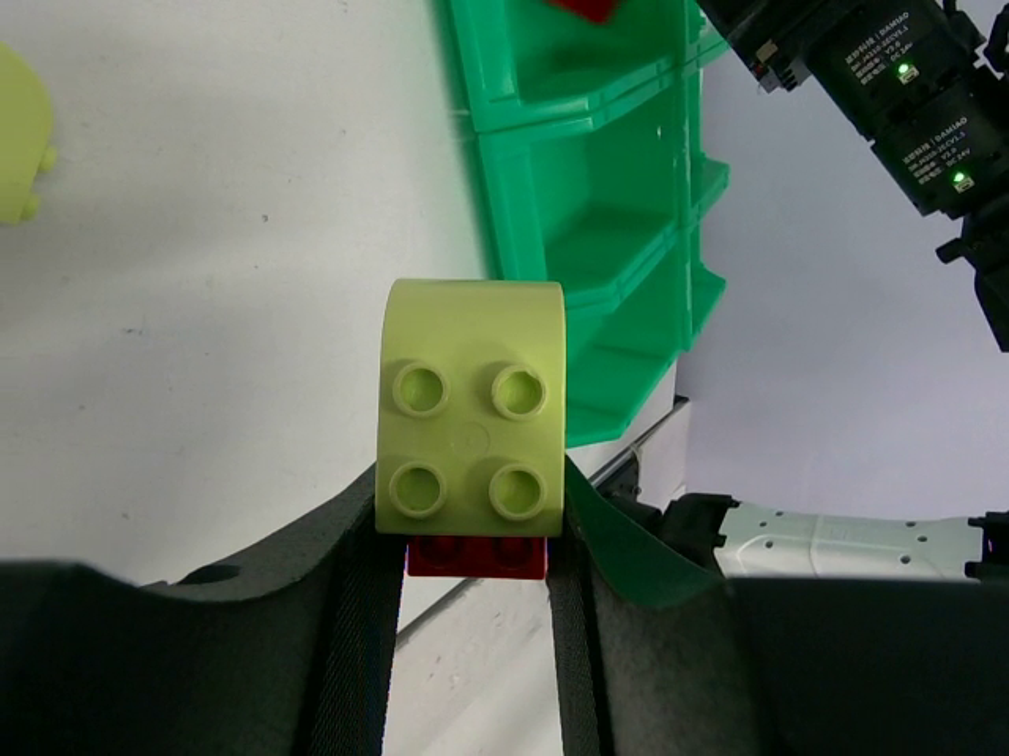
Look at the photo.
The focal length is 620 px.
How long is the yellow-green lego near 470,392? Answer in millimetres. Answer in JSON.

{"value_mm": 44}

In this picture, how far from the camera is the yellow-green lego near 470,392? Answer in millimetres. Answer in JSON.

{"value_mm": 104}

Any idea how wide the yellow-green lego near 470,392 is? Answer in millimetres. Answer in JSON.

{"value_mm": 31}

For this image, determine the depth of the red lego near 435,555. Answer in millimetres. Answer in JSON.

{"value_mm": 118}

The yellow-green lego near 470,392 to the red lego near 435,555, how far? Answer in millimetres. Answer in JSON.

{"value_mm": 35}

